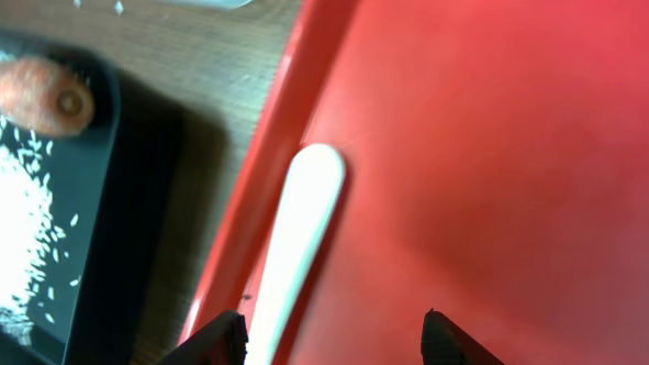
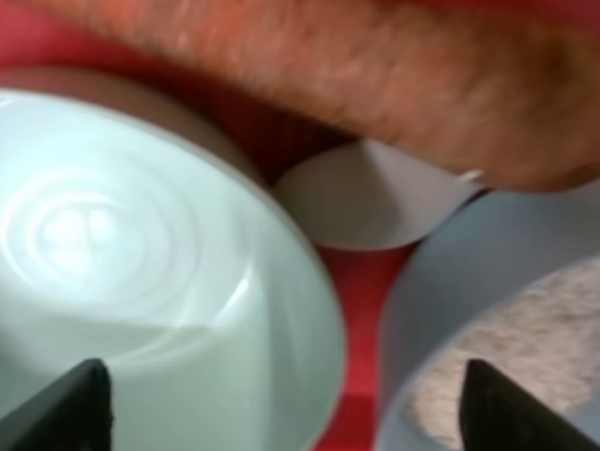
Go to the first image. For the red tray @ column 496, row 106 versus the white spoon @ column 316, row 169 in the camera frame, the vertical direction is up.
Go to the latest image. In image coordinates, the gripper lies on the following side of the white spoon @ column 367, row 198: left.
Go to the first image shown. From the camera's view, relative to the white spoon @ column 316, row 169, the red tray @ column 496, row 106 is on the right.
